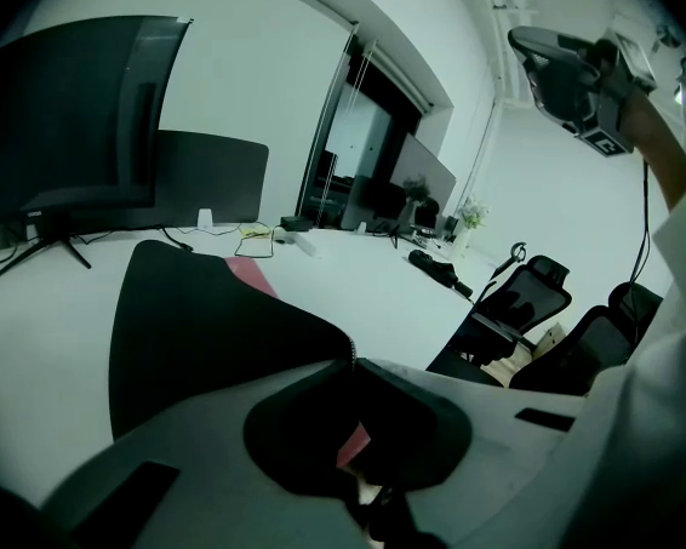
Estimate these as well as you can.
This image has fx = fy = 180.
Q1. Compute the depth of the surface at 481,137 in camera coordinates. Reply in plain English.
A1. 154.5 cm or so.

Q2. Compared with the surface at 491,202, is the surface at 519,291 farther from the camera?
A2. no

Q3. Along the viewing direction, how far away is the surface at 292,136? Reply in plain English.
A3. Around 64.7 cm.

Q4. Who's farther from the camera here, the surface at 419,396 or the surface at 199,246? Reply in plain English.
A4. The surface at 199,246, it's more distant.

